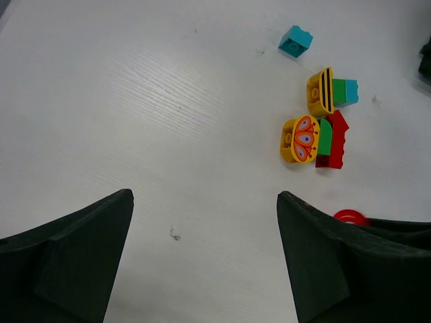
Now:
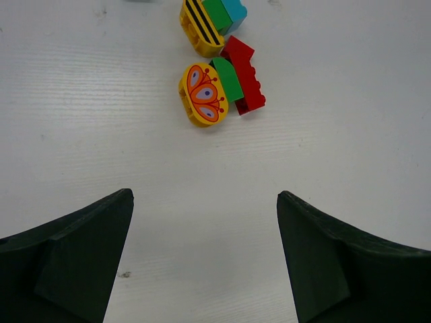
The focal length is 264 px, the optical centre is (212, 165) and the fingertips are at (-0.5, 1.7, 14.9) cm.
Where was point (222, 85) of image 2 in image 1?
[319, 139]
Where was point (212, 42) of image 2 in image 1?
[326, 107]
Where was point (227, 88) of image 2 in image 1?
[321, 143]
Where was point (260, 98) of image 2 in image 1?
[340, 162]
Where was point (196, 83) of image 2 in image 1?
[303, 129]
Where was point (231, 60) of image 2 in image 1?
[333, 126]
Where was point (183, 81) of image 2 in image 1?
[295, 122]
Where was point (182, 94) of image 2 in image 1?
[285, 131]
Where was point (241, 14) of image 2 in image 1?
[353, 100]
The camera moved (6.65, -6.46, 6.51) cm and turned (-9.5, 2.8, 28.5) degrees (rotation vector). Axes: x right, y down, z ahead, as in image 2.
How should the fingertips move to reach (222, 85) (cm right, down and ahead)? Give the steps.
Match in image 1: (319, 139)
Lens distortion: small
With the camera's turn undone = (319, 139) rotated by (9.5, -2.8, -28.5) degrees = (272, 49)
Parallax in x = 272 − 222 = 50 px
Pixels from centre = 272 − 212 = 60 px
Depth = (focal length × move right − pixels from centre × move ahead) / parallax = (264 × 6.65 − 60 × 6.51) / 50 = (1755.6 − 390.6) / 50 = 1365 / 50 = 27.3 cm
Right of the camera = (x − centre x) × depth / focal length = (222 − 212) × 27.3 / 264 = 1.0 cm
Down from the camera = (y − centre y) × depth / focal length = (85 − 165) × 27.3 / 264 = -8.3 cm
From the fingertips = (right, down, depth) − fingertips = (1.0, -8.3, 27.3) − (-0.5, 1.7, 14.9) = (1.5, -10.0, 12.4) cm
Between the fingers? no
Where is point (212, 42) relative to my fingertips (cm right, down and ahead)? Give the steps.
Match in image 1: (326, 107)
Lens distortion: small
With the camera's turn undone = (326, 107) rotated by (9.5, -2.8, -28.5) degrees = (264, 14)
Parallax in x = 264 − 212 = 52 px
Pixels from centre = 264 − 212 = 52 px
Depth = (focal length × move right − pixels from centre × move ahead) / parallax = (264 × 6.65 − 52 × 6.51) / 52 = (1755.6 − 338.52) / 52 = 1417.08 / 52 = 27.3 cm
Right of the camera = (x − centre x) × depth / focal length = (212 − 212) × 27.3 / 264 = 0.0 cm
Down from the camera = (y − centre y) × depth / focal length = (42 − 165) × 27.3 / 264 = -12.7 cm
From the fingertips = (right, down, depth) − fingertips = (0.0, -12.7, 27.3) − (-0.5, 1.7, 14.9) = (0.5, -14.4, 12.4) cm
Between the fingers? no
